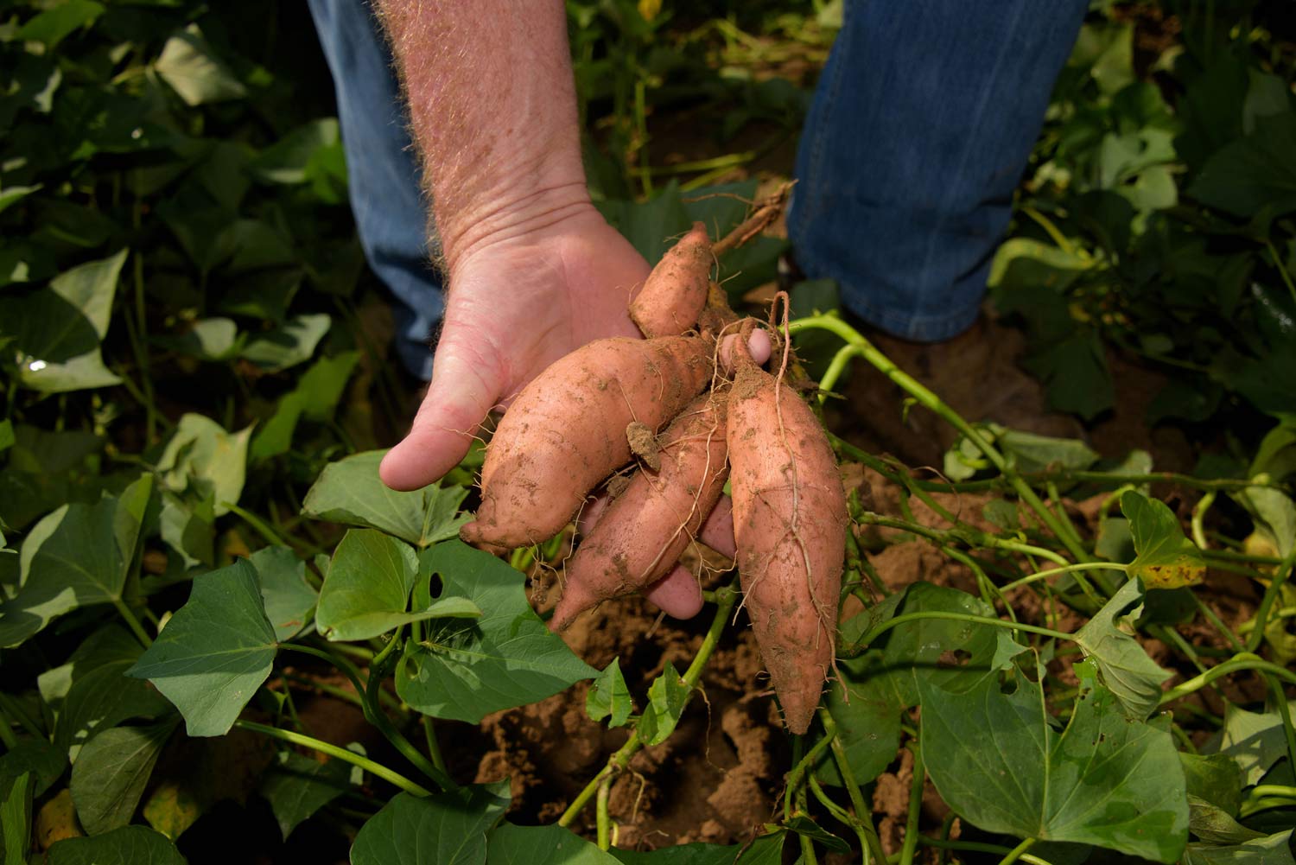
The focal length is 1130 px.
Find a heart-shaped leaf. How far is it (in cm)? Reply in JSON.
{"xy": [212, 650], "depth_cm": 42.8}
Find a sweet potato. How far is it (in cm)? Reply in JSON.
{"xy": [785, 536], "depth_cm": 46.5}
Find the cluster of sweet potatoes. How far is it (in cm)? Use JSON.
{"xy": [679, 468], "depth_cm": 50.9}
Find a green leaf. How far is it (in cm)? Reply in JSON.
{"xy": [482, 645], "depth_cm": 42.9}
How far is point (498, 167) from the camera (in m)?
0.549
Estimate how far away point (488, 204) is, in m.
0.550
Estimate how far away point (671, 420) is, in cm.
54.5
